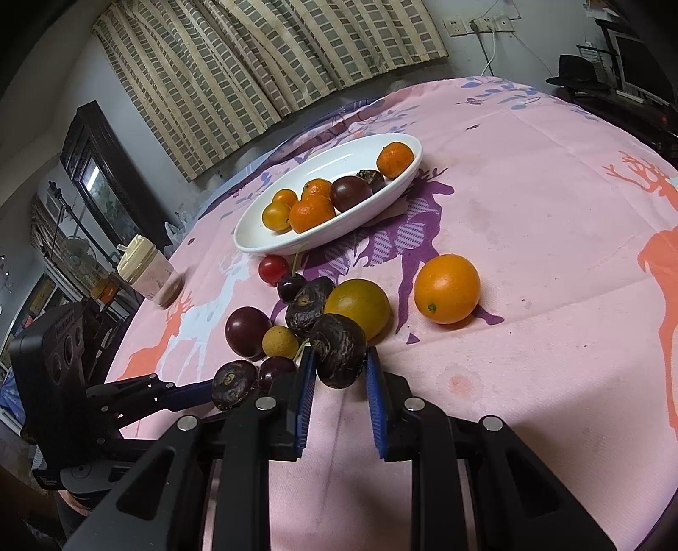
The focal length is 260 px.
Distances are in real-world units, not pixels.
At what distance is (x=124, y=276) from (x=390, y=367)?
0.430 meters

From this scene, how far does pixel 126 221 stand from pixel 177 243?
55.0 cm

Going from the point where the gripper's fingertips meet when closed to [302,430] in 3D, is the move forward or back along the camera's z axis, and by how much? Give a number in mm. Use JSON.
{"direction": "back", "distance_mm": 53}

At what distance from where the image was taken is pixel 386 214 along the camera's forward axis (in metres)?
0.241

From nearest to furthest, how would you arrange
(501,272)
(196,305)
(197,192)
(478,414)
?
(478,414)
(501,272)
(196,305)
(197,192)

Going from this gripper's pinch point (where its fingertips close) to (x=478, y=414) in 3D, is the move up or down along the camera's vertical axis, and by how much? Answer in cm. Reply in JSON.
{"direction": "down", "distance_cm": 2.2}

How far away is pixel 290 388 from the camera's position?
92mm

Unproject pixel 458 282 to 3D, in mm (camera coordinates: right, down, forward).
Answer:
(59, -3, 122)

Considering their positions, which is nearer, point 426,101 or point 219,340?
point 219,340

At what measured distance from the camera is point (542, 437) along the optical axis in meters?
0.075

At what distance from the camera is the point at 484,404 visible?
0.101m

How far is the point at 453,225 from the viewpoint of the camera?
0.190 m

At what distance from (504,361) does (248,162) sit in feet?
4.638

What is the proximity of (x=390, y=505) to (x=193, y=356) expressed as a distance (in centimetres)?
24.0

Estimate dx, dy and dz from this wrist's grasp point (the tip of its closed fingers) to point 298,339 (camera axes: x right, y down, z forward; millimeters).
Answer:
(-30, -2, 47)

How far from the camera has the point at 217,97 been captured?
2.738 feet

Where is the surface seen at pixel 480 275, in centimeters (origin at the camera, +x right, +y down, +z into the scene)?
(8.9, -0.9, 15.0)

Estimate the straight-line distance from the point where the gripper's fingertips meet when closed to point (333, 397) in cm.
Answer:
3.0

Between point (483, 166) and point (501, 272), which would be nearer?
point (501, 272)

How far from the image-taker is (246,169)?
0.622 metres

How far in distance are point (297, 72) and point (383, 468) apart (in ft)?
3.908

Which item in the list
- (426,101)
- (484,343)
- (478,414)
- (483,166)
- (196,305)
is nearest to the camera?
(478,414)

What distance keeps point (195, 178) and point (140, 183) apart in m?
0.443

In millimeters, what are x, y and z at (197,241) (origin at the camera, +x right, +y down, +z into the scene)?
(-321, -106, 515)

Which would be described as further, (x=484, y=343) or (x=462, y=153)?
(x=462, y=153)

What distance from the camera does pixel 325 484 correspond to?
0.107 metres

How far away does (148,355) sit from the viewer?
0.300m
